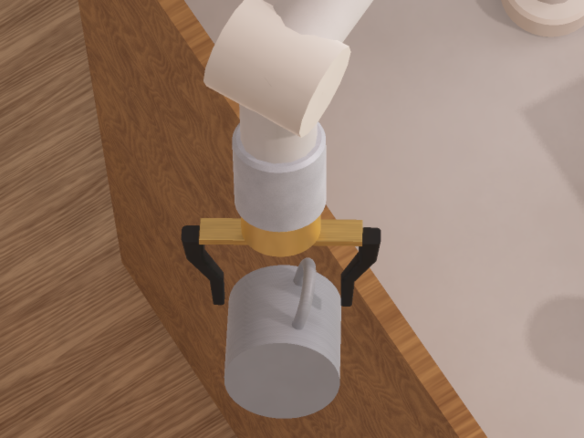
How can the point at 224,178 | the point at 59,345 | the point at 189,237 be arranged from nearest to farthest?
the point at 189,237 → the point at 224,178 → the point at 59,345

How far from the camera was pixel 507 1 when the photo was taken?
2.536 meters

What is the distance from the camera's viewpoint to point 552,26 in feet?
8.294

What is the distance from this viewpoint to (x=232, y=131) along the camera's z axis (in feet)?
7.773

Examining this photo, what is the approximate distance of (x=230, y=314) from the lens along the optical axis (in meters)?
2.099

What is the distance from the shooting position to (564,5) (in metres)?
2.527

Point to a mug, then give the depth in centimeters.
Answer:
(283,341), 203.9 centimeters

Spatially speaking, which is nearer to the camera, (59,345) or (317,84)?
(317,84)

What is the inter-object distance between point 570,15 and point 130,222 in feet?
2.785

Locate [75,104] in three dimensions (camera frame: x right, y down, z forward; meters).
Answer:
(-0.290, -0.153, 3.538)

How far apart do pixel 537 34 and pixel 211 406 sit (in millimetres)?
1001

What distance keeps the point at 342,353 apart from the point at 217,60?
25.82 inches

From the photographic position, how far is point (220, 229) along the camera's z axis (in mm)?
2007

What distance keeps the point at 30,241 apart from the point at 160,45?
3.478ft

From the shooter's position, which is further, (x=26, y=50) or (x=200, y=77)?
(x=26, y=50)

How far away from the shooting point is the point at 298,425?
9.529 ft

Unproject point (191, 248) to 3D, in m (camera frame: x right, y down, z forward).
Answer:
(-0.077, 0.023, 2.013)

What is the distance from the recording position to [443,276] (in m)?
2.468
